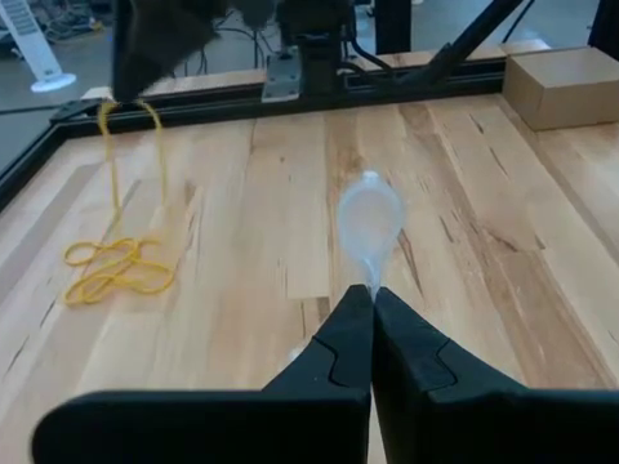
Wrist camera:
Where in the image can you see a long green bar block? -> No long green bar block visible
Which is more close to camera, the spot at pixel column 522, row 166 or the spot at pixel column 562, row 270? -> The spot at pixel column 562, row 270
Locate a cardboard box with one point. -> column 570, row 83
